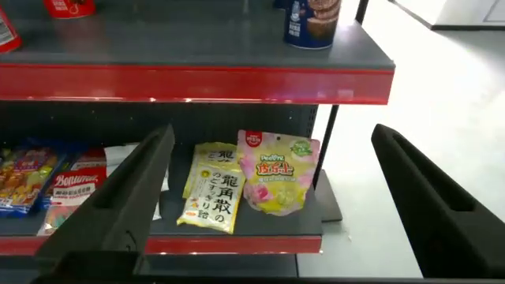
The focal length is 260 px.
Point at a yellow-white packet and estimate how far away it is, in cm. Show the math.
Position in the image: (211, 206)
Opposite edges: (191, 192), (238, 203)
Size in pixels = sqrt((238 - 191)**2 + (203 - 192)**2) = 48 px
Physical size ~ 11.7 cm
Distance from the camera = focal length * physical size / size in pixels = 260 * 11.7 / 48 = 63.4 cm
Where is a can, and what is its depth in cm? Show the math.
Position in the image: (311, 19)
Opposite edges: (285, 24), (336, 24)
Size in pixels = 336 - 285 = 51 px
Physical size ~ 6.0 cm
Distance from the camera = focal length * physical size / size in pixels = 260 * 6.0 / 51 = 30.6 cm
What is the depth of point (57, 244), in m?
0.07
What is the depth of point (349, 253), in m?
1.05
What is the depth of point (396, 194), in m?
0.10
